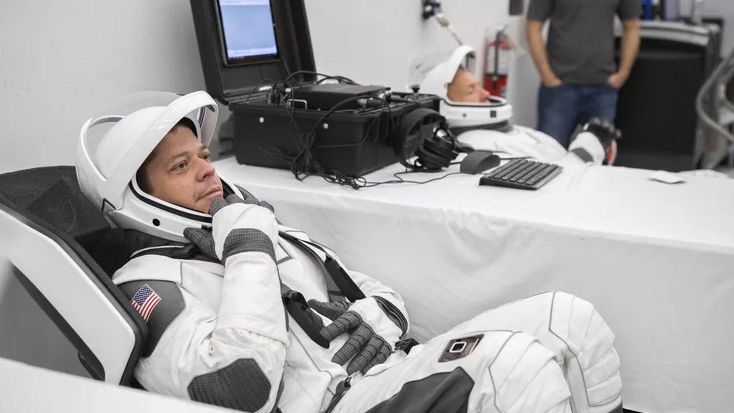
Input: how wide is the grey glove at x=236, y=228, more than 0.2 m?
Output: No
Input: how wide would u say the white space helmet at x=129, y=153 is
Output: 0.30 m
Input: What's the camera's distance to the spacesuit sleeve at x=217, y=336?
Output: 2.05 m
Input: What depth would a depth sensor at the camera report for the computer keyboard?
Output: 2.90 m
